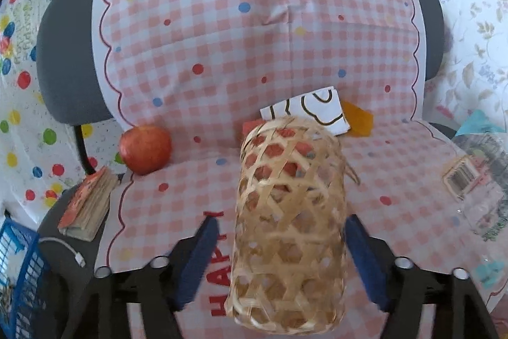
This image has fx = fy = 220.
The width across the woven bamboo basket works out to 6.0 cm.
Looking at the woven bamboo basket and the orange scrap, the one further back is the orange scrap.
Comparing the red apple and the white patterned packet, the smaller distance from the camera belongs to the red apple.
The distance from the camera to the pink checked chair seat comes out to 22.4 cm.
